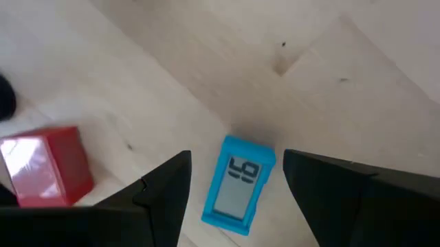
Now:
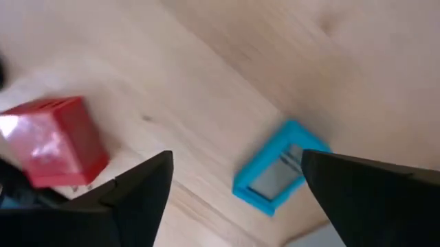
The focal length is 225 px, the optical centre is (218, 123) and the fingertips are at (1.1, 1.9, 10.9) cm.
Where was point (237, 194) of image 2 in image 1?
[206, 220]
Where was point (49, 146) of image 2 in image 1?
[38, 168]
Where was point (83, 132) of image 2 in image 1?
[72, 158]
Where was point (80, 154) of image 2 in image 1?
[65, 177]
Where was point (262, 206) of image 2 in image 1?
[235, 227]
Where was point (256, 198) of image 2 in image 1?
[227, 220]
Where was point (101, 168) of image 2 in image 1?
[84, 192]
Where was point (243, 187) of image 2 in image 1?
[209, 211]
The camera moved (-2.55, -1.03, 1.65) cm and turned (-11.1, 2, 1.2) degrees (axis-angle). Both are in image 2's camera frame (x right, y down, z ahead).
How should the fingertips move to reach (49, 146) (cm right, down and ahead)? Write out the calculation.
In image 1: (38, 168)
Lens distortion: small
With the camera's turn undone = (38, 168) rotated by (11.1, -2, -1.2) degrees = (29, 128)
Shift in x = 29 − 49 = -20 px
Pixels from centre = 29 − 218 = -189 px
Depth = (focal length × move right − pixels from centre × move ahead) / shift = (225 × (-2.55) − (-189) × 1.65) / (-20) = (-573.75 − (-311.85)) / (-20) = -261.9 / (-20) = 13.1 cm
Right of the camera ≈ -10.0 cm
Down from the camera ≈ 1.4 cm
From the fingertips = (right, down, depth) − fingertips = (-10.0, 1.4, 13.1) − (1.1, 1.9, 10.9) = (-11.1, -0.5, 2.2) cm
Between the fingers? no
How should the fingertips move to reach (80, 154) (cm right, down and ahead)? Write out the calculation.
In image 1: (65, 177)
Lens distortion: small
With the camera's turn undone = (65, 177) rotated by (11.1, -2, -1.2) degrees = (59, 136)
Shift in x = 59 − 80 = -21 px
Pixels from centre = 59 − 218 = -159 px
Depth = (focal length × move right − pixels from centre × move ahead) / shift = (225 × (-2.55) − (-159) × 1.65) / (-21) = (-573.75 − (-262.35)) / (-21) = -311.4 / (-21) = 14.8 cm
Right of the camera ≈ -9.2 cm
Down from the camera ≈ 2.1 cm
From the fingertips = (right, down, depth) − fingertips = (-9.2, 2.1, 14.8) − (1.1, 1.9, 10.9) = (-10.3, 0.2, 3.9) cm
Between the fingers? no
